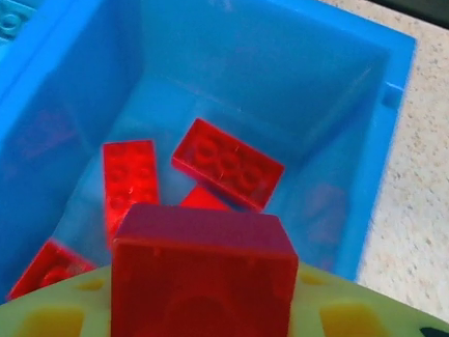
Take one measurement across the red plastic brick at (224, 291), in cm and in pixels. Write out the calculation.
Physical span: about 2.9 cm
Edges: (112, 290), (292, 292)
Span in pixels = sqrt((292 - 112)^2 + (292 - 290)^2) = 180 px
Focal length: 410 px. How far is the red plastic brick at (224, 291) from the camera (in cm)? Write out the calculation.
Distance from the camera = focal length * physical span / span in pixels = 410 * 2.9 / 180 = 6.6 cm
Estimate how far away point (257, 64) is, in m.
0.231
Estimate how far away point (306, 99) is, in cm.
23.3
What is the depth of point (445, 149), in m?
0.295
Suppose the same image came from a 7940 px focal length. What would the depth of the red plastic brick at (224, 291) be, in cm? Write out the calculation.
Distance from the camera = focal length * physical span / span in pixels = 7940 * 2.9 / 180 = 127.9 cm
